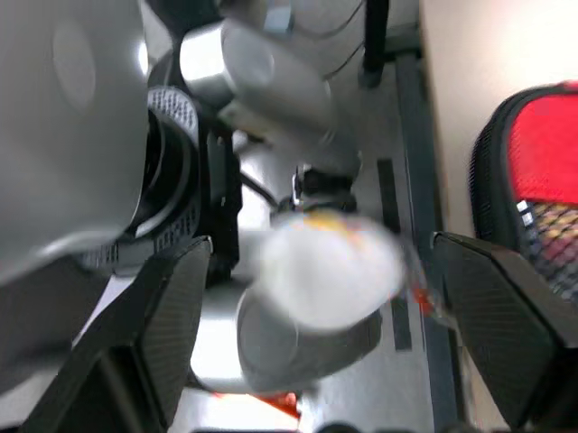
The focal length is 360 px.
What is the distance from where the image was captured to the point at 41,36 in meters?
0.103

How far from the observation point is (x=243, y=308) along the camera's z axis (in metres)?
0.254

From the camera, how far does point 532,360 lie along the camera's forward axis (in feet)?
0.211

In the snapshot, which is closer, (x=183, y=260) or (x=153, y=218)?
(x=183, y=260)

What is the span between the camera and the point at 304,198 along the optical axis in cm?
71.9

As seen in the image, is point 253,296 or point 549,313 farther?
point 253,296

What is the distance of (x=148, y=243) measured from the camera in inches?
9.45

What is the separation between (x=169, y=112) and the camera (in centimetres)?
26.8

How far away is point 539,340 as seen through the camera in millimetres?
62

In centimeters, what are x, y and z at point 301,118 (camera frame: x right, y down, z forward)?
(1.9, -11.0, 40.0)

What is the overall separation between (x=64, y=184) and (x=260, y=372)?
19.7 cm

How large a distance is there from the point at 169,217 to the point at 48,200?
12.4 cm

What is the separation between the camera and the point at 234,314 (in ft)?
0.820

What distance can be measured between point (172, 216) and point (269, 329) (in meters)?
0.109

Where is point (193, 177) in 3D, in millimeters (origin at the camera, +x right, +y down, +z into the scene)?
(-61, -26, 242)

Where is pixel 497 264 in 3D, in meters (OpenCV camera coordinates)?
(0.045, 0.010, 0.075)

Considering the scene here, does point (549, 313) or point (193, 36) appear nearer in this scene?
point (549, 313)

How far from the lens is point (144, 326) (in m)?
0.061

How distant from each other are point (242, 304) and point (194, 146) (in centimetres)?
11.7

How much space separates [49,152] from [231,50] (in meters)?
0.233

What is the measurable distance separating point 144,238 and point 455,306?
20.1cm
